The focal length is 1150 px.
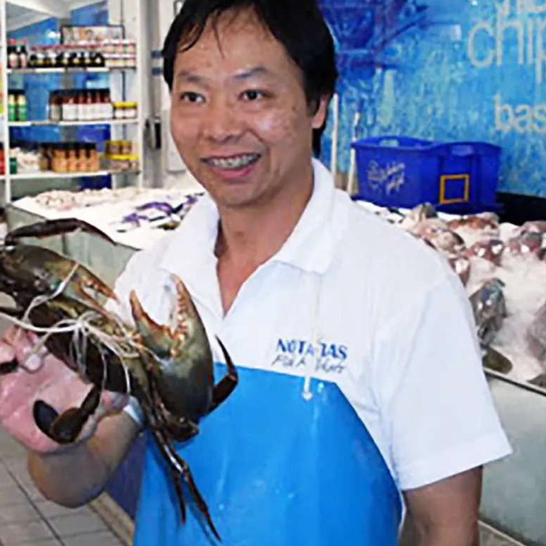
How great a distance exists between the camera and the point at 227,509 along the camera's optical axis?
1.65 m

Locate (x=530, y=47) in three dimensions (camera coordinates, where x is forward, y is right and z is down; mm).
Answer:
(6025, 1349, -1186)

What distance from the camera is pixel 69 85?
8073 millimetres

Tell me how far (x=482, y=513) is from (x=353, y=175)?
4.19 m

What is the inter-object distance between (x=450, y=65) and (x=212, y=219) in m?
5.12

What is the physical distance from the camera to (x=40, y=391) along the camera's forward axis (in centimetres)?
151

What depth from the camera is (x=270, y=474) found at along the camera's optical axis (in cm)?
163

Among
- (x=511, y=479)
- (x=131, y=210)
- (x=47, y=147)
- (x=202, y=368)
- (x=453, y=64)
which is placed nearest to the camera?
(x=202, y=368)

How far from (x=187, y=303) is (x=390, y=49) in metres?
6.02

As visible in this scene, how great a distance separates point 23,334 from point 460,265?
201cm

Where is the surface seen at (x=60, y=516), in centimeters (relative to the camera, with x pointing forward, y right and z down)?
(461, -86, 98)

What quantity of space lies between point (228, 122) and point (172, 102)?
122mm

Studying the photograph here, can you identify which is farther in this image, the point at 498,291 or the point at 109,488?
the point at 109,488

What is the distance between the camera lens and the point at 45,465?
5.46 ft

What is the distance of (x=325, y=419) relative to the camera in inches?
63.0

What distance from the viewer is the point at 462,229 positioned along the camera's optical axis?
394 centimetres

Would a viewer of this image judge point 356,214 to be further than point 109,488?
No

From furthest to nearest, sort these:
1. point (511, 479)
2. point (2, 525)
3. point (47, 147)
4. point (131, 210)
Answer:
point (47, 147), point (131, 210), point (2, 525), point (511, 479)

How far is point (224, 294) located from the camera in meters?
1.72

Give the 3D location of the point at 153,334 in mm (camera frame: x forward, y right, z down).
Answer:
(1478, -155, 79)

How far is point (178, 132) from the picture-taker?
5.36ft

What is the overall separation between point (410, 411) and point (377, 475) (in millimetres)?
142
